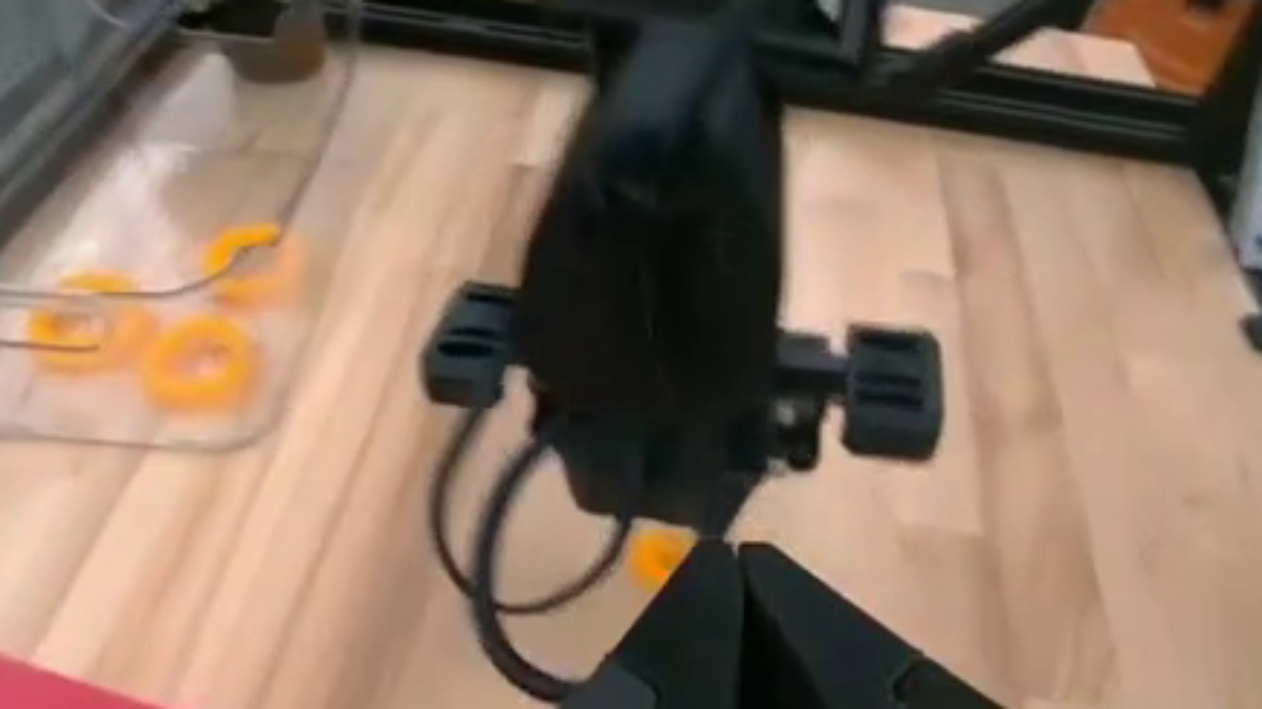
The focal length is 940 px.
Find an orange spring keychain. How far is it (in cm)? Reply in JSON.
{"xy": [204, 351], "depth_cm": 46.0}
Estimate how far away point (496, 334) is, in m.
0.325
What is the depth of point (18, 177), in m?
0.517
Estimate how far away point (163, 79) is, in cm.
60.9
